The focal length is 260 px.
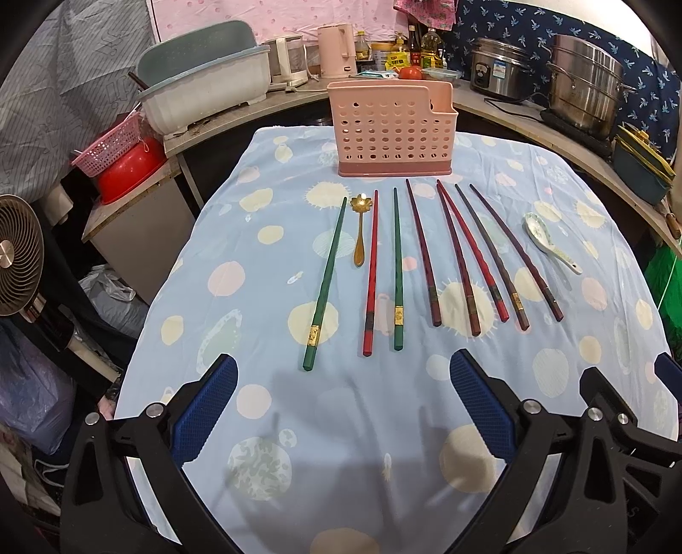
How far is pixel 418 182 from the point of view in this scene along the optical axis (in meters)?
0.361

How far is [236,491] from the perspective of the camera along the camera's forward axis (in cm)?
13.5

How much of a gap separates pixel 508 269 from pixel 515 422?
236 mm

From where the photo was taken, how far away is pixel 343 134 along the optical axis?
340 millimetres

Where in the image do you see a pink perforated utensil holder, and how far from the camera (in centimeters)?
(394, 128), 32.1 centimeters

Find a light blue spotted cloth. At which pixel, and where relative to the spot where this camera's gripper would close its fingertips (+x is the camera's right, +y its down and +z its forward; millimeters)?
(264, 384), offset (-62, 52, 63)

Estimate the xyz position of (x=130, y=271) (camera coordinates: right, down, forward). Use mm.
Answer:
(-661, -18, 624)

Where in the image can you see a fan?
(17,256)

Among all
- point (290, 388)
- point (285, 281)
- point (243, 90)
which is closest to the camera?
point (290, 388)

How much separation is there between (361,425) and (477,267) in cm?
19.6

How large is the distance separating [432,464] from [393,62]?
1278 mm

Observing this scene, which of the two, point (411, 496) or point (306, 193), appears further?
point (306, 193)

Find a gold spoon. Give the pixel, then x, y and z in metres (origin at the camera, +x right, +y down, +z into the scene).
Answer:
(360, 230), at (0.022, -0.054, 0.305)

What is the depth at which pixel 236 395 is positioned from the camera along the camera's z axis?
18.7cm

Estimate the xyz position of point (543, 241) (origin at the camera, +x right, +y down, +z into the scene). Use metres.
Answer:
(0.260, -0.045, 0.263)

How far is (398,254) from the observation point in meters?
0.272

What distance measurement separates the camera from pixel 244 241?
30.8 cm

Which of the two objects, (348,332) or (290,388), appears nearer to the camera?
(290,388)

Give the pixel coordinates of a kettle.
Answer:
[337,49]

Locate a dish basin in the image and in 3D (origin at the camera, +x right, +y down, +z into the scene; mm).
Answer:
(205, 94), at (-371, -497, 513)

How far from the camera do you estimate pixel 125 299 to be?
2.140ft

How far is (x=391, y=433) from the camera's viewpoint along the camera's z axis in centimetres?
16.2

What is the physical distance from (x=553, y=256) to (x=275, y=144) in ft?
1.722
